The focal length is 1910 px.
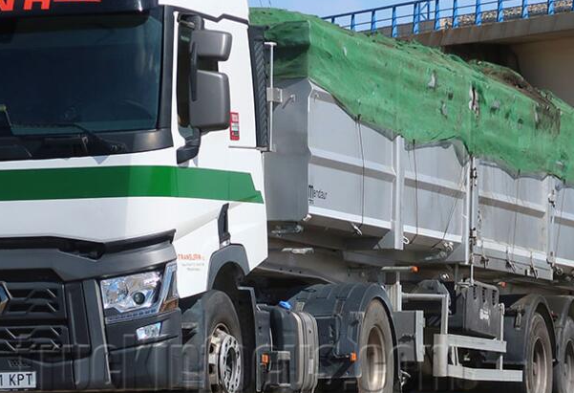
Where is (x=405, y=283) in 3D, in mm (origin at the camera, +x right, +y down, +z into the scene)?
(1128, 828, 18203)

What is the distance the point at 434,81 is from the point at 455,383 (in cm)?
301

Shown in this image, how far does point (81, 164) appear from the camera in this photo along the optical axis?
13.3 metres

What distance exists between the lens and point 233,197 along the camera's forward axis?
1446 centimetres

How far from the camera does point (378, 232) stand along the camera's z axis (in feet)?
55.4

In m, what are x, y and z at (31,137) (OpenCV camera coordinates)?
(-1.80, -0.42, 13.44)

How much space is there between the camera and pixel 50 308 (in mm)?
13429

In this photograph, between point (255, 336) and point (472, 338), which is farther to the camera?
point (472, 338)

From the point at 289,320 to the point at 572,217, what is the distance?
755cm

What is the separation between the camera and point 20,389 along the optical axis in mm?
13345

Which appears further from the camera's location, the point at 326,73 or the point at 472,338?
the point at 472,338

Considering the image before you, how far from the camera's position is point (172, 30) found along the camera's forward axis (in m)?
13.7

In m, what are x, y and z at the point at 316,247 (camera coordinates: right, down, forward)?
(0.25, 0.43, 16.29)

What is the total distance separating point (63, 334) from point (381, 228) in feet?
14.0

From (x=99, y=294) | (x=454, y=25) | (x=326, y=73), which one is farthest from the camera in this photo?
(x=454, y=25)

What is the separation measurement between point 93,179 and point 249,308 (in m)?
2.16

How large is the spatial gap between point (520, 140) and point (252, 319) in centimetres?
646

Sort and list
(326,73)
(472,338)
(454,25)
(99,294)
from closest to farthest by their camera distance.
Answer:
1. (99,294)
2. (326,73)
3. (472,338)
4. (454,25)

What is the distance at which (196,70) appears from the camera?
45.0 feet

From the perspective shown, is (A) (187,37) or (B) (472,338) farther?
(B) (472,338)

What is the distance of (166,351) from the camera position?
13.4 metres

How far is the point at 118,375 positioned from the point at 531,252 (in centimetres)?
824

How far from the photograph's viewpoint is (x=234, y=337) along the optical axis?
1452 cm
